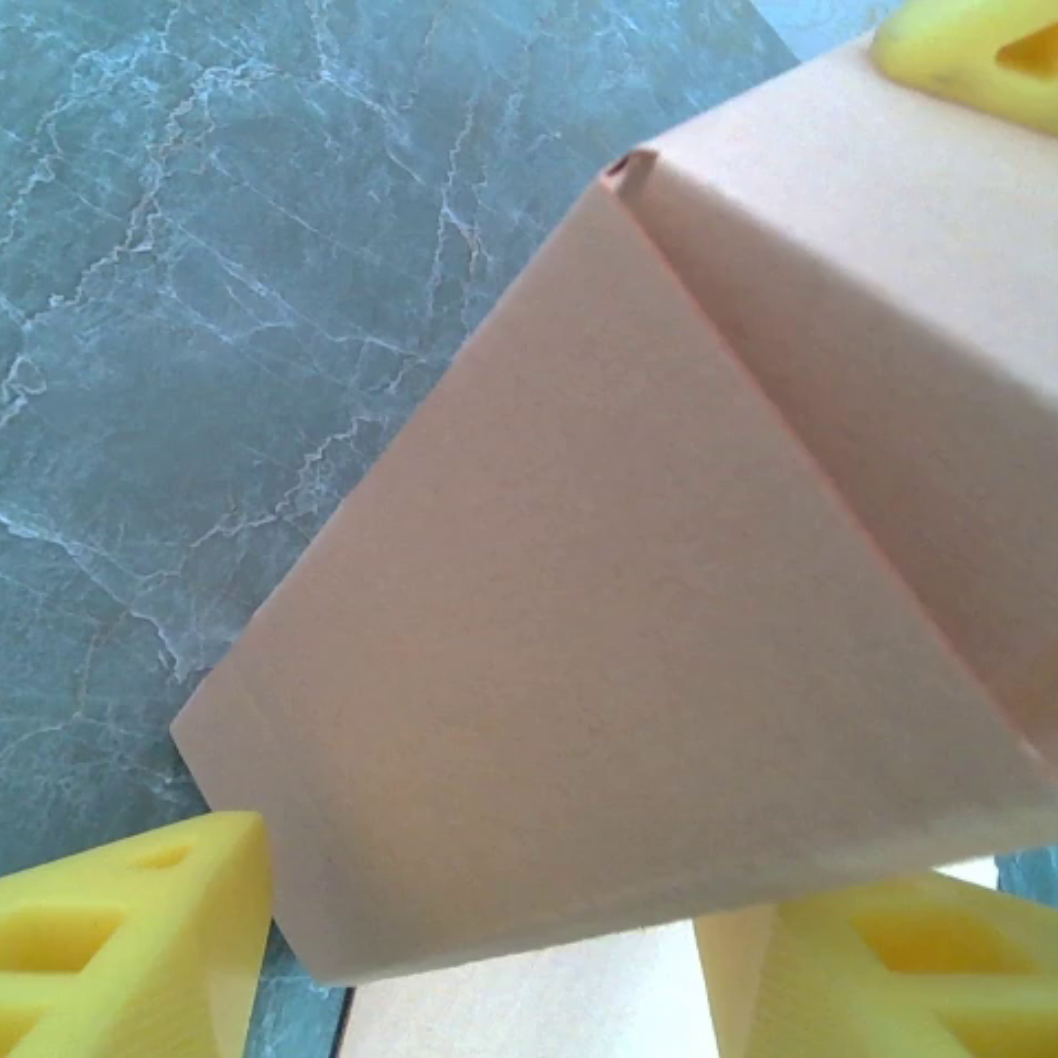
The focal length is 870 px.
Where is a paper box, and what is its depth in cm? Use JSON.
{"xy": [702, 611], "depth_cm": 5.9}
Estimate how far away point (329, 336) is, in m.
0.177
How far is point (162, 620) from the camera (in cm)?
13.1
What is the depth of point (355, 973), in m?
0.105
